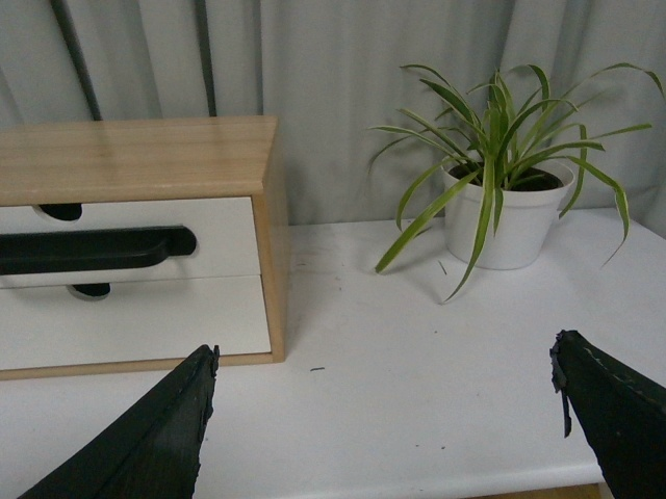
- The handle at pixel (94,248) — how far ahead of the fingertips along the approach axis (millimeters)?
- 225 millimeters
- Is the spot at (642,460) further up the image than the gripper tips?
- no
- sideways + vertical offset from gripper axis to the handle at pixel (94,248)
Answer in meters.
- left 0.210 meters; down 0.100 meters
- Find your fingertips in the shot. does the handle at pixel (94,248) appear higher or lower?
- higher
